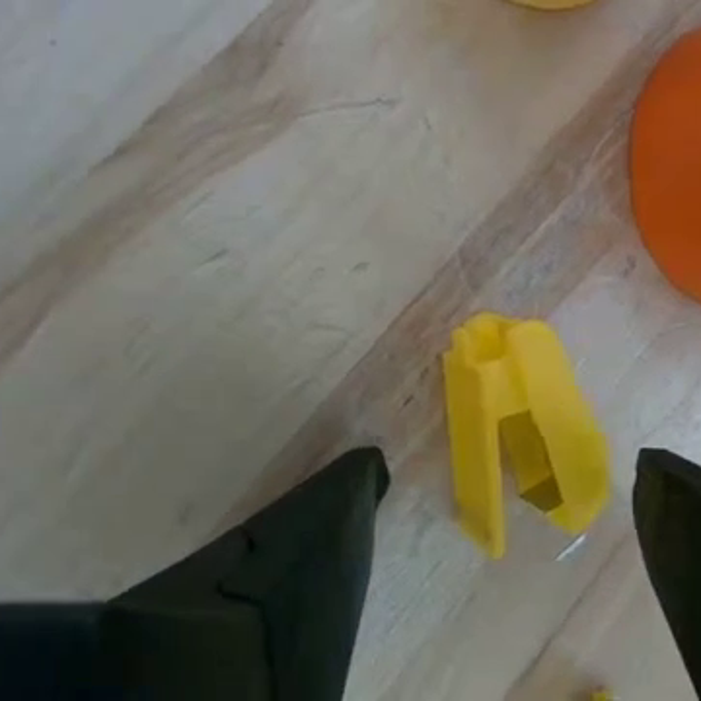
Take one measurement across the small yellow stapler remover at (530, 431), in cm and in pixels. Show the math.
Real size ~ 2.5 cm
Opposite edges: (449, 439), (597, 426)
Apparent size = sqrt((597 - 449)**2 + (439 - 426)**2) = 149 px
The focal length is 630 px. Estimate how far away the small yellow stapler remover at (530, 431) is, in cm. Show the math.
Distance from the camera = focal length * real size / apparent size = 630 * 2.5 / 149 = 10.6 cm
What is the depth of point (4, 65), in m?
0.080
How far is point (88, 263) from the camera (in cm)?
8.6
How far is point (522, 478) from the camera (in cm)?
10.9
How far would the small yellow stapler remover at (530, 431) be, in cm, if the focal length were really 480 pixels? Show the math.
Distance from the camera = focal length * real size / apparent size = 480 * 2.5 / 149 = 8.1 cm
